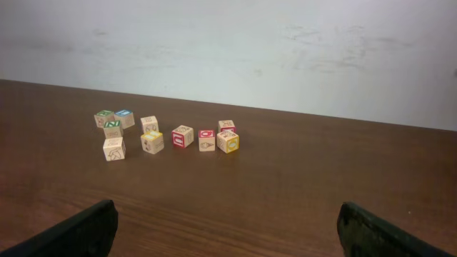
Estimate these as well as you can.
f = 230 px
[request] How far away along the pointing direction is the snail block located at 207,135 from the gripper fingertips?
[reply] ~320 mm.
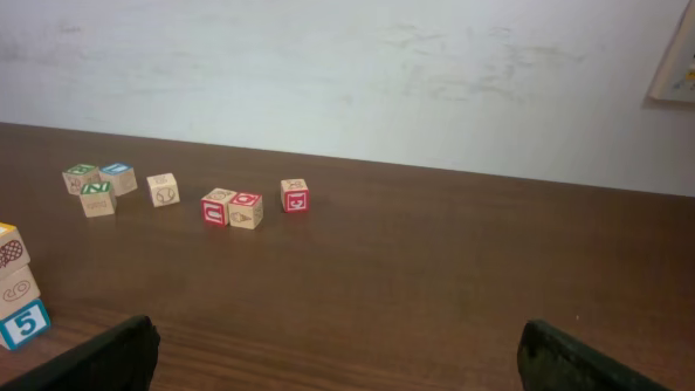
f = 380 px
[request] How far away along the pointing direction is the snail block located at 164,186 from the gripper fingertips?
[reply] ~352 mm.
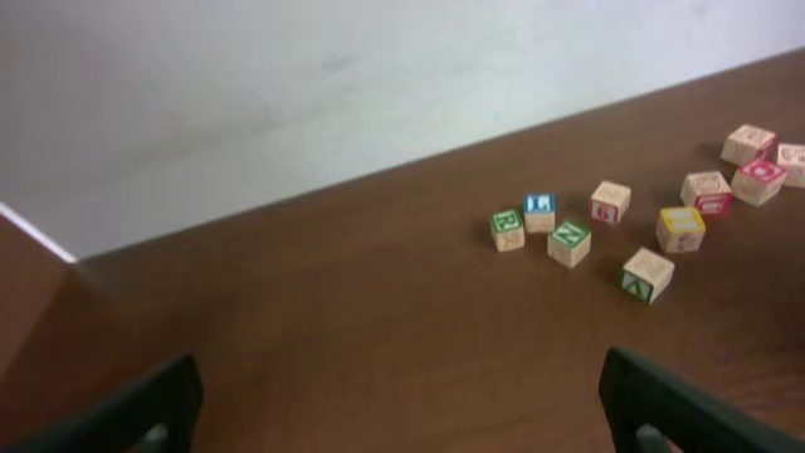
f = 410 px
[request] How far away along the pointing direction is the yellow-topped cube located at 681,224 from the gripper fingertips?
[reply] ~271 mm.
